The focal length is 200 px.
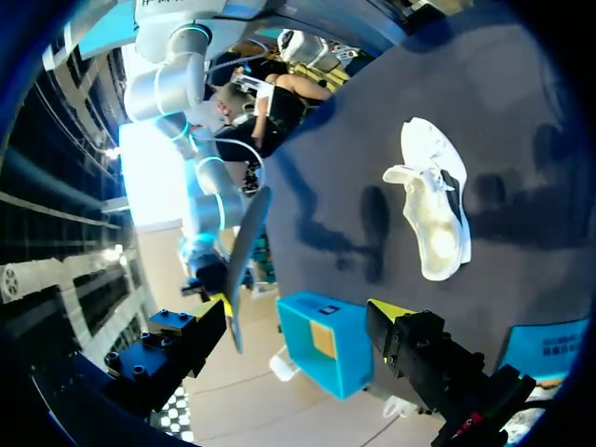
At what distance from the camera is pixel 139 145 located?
1.186 m

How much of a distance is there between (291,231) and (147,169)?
60.37 inches

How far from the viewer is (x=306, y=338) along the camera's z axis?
79.6cm

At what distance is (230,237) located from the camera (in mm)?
2244

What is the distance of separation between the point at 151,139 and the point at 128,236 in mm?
4067

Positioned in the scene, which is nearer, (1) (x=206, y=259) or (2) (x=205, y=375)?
(1) (x=206, y=259)

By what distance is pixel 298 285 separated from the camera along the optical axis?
34.18 inches

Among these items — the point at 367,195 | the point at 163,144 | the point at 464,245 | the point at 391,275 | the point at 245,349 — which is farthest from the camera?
the point at 245,349

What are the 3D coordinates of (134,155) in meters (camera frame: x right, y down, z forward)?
(-1.417, -0.634, 1.206)

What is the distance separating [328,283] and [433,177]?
52.4cm

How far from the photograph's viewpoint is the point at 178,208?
177.1 centimetres

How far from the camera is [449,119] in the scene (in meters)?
0.243

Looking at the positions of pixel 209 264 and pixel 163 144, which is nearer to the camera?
pixel 209 264

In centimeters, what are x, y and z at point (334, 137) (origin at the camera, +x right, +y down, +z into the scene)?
(11.4, -26.7, 52.9)

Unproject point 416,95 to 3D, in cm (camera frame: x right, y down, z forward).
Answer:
(25.3, -27.8, 28.4)

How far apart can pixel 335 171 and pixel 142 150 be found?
5.537 feet

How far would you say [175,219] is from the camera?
1824 millimetres

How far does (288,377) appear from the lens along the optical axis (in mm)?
1440

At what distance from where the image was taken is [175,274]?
200.9 centimetres

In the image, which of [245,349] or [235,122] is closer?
[235,122]

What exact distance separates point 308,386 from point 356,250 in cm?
214.4

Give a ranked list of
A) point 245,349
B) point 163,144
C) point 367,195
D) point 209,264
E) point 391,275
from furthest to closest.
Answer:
point 245,349 → point 163,144 → point 367,195 → point 391,275 → point 209,264

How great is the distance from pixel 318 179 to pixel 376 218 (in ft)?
0.847
